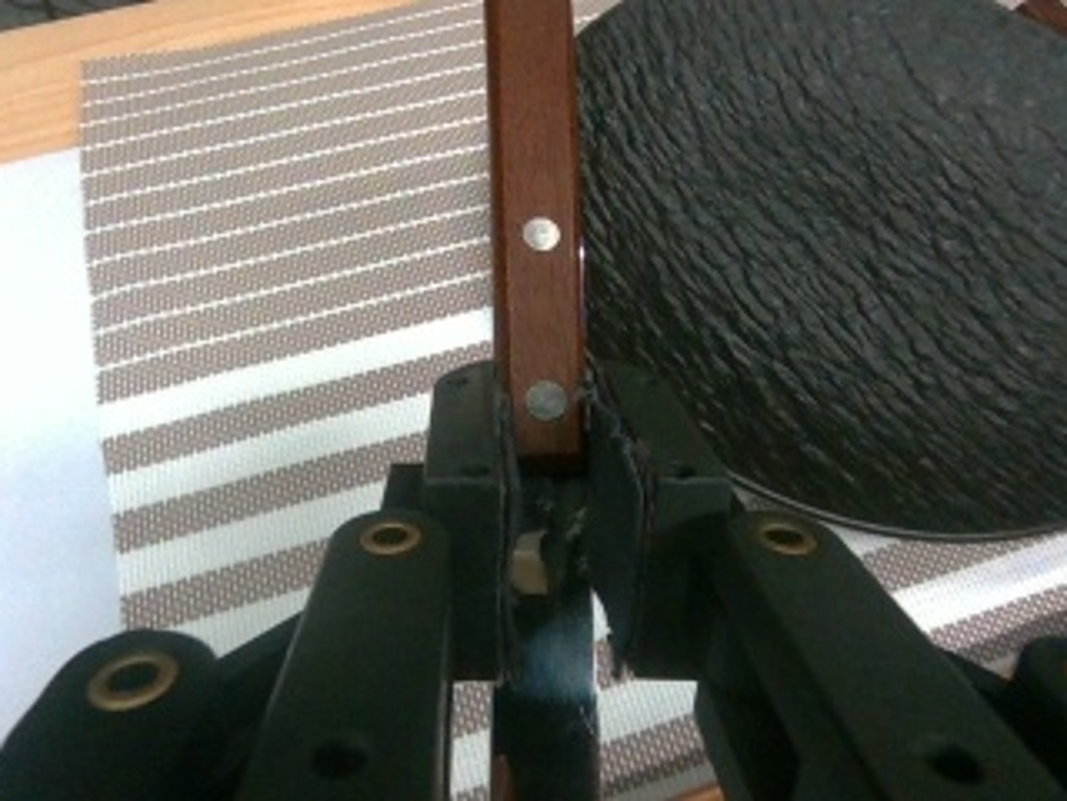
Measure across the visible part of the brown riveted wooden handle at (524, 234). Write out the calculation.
Real size ≈ 1.1 cm
Edges: (495, 236), (578, 233)
Size in pixels = √((578 - 495)² + (236 - 233)²) = 83 px
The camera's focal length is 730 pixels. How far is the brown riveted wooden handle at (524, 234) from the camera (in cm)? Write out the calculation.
Distance = focal length × real size / size in pixels = 730 × 1.1 / 83 = 9.7 cm
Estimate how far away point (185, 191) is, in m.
0.242
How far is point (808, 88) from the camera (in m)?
0.243
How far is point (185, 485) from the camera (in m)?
0.198
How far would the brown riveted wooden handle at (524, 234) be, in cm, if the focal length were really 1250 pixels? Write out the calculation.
Distance = focal length × real size / size in pixels = 1250 × 1.1 / 83 = 16.6 cm
